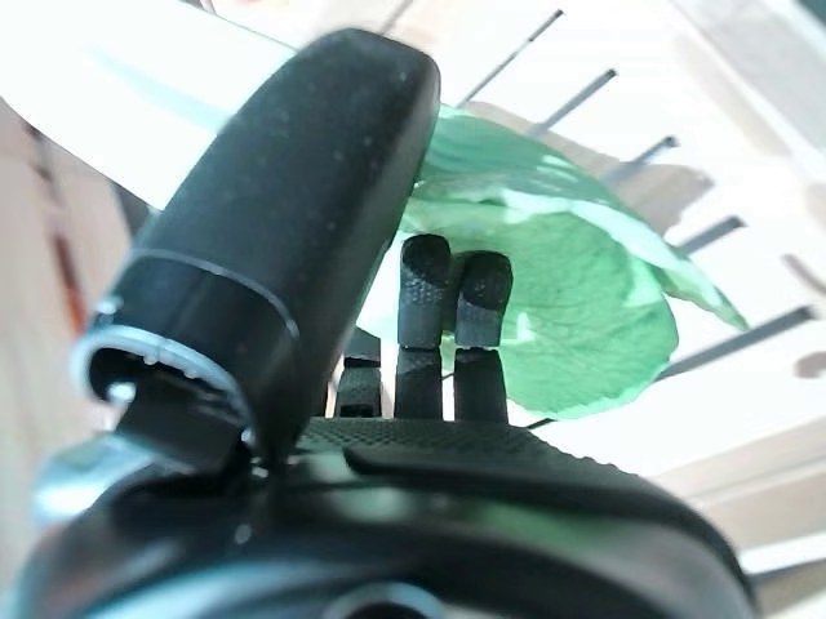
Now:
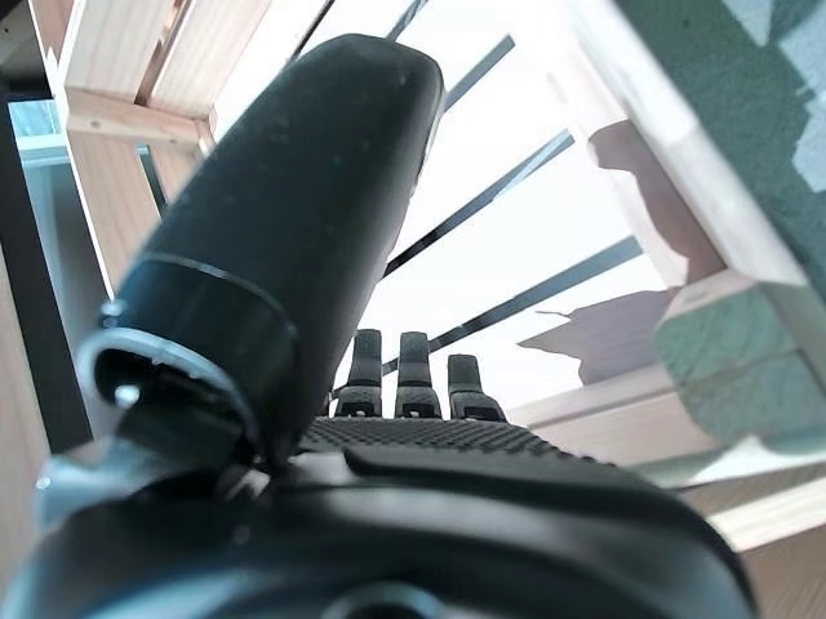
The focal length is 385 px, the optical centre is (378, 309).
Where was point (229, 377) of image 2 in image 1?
on the gripper
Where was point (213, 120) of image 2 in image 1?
hidden
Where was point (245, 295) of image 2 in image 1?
on the gripper
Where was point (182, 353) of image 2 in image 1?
on the gripper
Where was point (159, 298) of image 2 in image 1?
on the gripper
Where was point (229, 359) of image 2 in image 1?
on the gripper
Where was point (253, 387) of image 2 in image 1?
on the gripper
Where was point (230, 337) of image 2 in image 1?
on the gripper
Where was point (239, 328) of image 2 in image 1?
on the gripper
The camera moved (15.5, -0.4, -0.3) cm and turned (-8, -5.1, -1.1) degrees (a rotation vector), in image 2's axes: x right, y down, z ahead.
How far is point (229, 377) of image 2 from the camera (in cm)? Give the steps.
Same point in image 1: it moves with the camera, so can't triangulate
Depth by eye ≈ 5.2 cm
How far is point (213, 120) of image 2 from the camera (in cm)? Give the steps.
Same point in image 1: hidden, so can't triangulate
Depth by eye ≈ 46.1 cm
